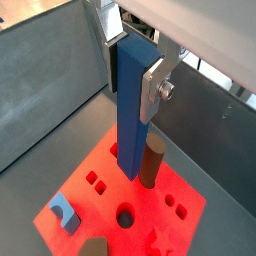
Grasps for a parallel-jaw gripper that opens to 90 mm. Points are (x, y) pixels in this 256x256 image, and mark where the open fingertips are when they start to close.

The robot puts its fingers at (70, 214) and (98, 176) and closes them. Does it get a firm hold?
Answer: No

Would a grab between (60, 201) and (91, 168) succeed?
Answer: No

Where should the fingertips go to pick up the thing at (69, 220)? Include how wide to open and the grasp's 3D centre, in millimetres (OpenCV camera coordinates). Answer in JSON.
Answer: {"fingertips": [[57, 227], [76, 201]], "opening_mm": 40, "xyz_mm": [-97, 110, 263]}

